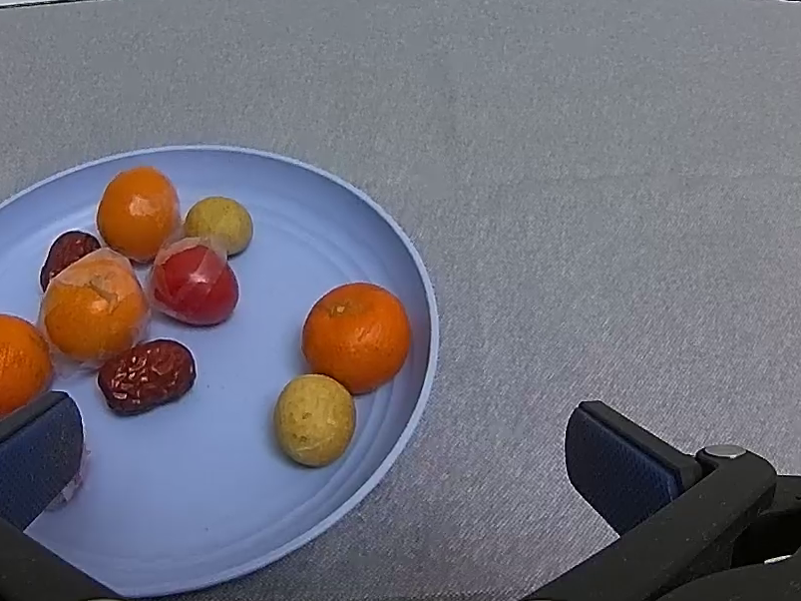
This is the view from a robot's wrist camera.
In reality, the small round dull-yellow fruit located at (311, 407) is 24 mm wide.
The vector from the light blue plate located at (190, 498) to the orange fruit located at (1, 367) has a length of 77 mm.
